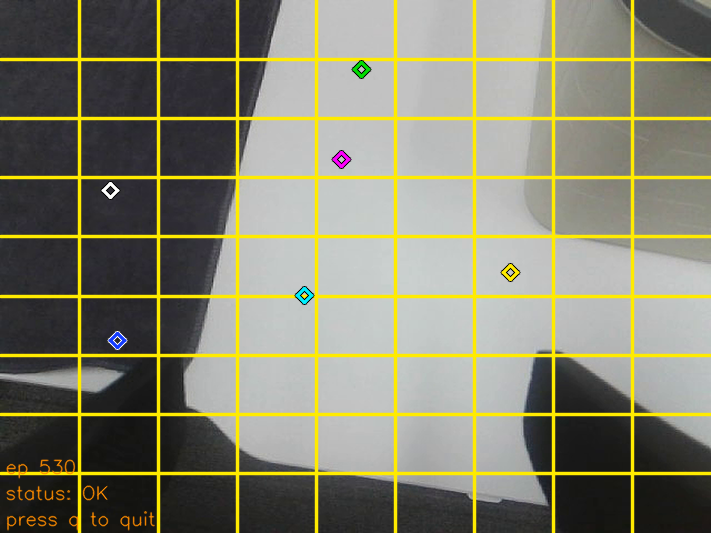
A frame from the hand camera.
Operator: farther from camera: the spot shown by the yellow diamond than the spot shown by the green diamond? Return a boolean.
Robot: false
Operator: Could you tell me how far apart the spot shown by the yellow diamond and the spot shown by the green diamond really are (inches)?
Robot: 8.1 in
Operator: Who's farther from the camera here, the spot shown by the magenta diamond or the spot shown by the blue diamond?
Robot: the spot shown by the magenta diamond
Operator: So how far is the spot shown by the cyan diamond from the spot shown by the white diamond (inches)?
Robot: 6.3 in
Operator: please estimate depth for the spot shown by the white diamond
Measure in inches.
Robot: 15.8 in
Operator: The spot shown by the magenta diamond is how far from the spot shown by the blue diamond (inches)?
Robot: 7.9 in
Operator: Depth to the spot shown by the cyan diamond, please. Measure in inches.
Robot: 15.0 in
